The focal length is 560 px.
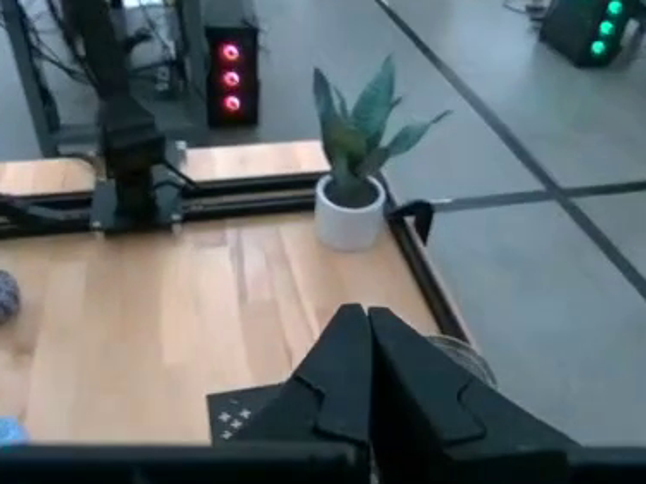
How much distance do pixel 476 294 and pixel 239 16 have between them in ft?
4.85

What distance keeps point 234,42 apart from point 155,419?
77.81 inches

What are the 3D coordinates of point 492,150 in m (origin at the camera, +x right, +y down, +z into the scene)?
(0.797, -0.433, 2.627)

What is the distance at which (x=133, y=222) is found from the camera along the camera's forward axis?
0.78m

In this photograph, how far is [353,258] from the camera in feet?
2.57

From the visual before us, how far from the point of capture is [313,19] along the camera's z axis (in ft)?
11.84

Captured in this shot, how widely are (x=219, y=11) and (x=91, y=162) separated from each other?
1.69 metres

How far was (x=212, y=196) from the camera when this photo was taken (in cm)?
84.4

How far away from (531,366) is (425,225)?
1057 millimetres

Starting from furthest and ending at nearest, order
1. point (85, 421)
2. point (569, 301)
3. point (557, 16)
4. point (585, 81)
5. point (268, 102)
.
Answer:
point (557, 16), point (585, 81), point (268, 102), point (569, 301), point (85, 421)

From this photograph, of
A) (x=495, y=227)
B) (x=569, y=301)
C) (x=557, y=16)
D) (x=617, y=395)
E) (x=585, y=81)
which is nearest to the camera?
(x=617, y=395)

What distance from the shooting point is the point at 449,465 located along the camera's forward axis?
5.9 cm

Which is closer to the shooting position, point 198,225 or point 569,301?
point 198,225

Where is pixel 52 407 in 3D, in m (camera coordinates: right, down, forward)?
(-0.284, 0.174, 0.580)

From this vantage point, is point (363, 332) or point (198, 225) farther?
point (198, 225)

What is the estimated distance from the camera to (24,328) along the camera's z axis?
651mm

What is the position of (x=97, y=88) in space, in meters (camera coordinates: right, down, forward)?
(-0.281, -0.191, 0.686)

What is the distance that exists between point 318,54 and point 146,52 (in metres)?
1.03

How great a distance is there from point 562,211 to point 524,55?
1568 mm

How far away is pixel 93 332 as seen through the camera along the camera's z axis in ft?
2.15

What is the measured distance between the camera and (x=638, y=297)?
1962 millimetres

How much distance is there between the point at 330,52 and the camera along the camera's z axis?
3.24 meters

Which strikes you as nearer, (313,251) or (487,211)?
(313,251)
